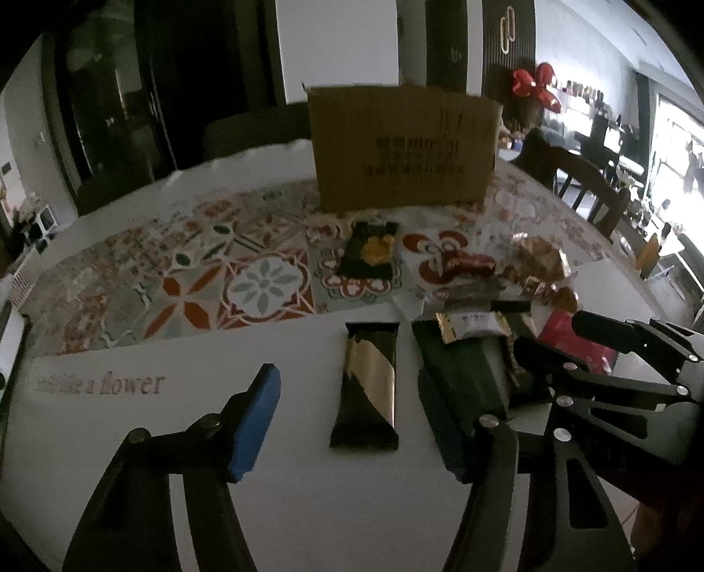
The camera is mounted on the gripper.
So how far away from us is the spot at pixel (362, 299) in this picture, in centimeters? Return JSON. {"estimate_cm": 22.4}
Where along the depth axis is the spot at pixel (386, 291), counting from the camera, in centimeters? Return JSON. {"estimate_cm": 23.0}
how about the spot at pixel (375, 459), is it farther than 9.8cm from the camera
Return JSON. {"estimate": true}
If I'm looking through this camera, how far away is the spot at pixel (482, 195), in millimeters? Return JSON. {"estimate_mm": 324}
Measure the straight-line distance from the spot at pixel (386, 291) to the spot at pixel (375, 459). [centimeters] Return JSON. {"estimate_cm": 13.7}
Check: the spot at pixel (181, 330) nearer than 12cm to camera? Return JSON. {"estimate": false}
